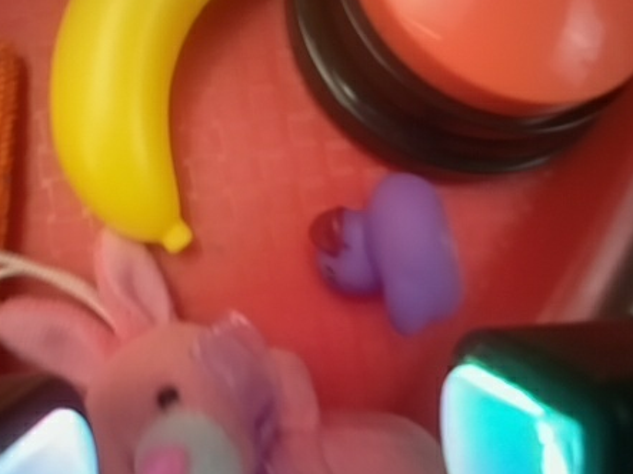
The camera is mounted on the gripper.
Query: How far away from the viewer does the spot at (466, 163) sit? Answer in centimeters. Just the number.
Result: 11.2
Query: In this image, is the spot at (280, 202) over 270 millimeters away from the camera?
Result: No.
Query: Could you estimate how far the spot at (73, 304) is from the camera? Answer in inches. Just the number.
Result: 3.8
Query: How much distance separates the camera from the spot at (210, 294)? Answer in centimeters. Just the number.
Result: 10.8
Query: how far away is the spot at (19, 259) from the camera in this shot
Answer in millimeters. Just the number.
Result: 92
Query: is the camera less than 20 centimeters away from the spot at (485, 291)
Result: Yes.
